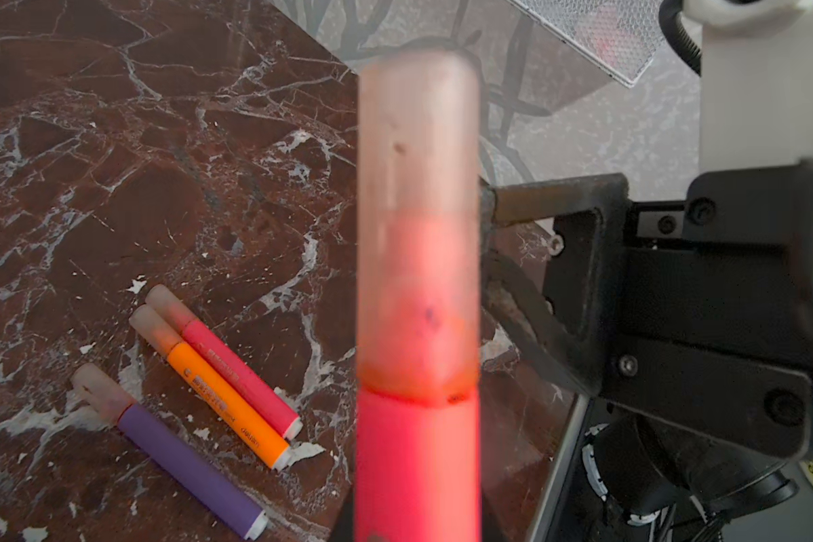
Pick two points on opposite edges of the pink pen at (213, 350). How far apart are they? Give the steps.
Real size ≈ 13.4 cm
Edges: (151, 288), (297, 433)
Apparent size = √((297 - 151)² + (433 - 288)²) = 206 px
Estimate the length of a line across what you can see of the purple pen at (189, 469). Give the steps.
Real size ≈ 13.5 cm
Edges: (76, 371), (261, 531)
Apparent size = √((261 - 76)² + (531 - 371)²) = 245 px
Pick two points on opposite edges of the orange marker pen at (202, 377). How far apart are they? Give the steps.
Real size ≈ 13.5 cm
Edges: (135, 310), (287, 463)
Apparent size = √((287 - 135)² + (463 - 310)²) = 216 px
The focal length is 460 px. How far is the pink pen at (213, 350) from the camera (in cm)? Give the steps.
Distance from the camera = focal length × real size / apparent size = 460 × 13.4 / 206 = 29.9 cm
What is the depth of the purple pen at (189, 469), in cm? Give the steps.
Distance from the camera = focal length × real size / apparent size = 460 × 13.5 / 245 = 25.3 cm
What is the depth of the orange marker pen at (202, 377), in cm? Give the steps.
Distance from the camera = focal length × real size / apparent size = 460 × 13.5 / 216 = 28.8 cm
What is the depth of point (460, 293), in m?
0.05
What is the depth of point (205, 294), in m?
0.34
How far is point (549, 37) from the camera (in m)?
0.58
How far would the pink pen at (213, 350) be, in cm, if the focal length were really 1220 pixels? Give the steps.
Distance from the camera = focal length × real size / apparent size = 1220 × 13.4 / 206 = 79.4 cm
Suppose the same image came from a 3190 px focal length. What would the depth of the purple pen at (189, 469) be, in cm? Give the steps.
Distance from the camera = focal length × real size / apparent size = 3190 × 13.5 / 245 = 175.8 cm
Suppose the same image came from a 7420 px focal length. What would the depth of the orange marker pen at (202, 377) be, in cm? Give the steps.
Distance from the camera = focal length × real size / apparent size = 7420 × 13.5 / 216 = 463.8 cm
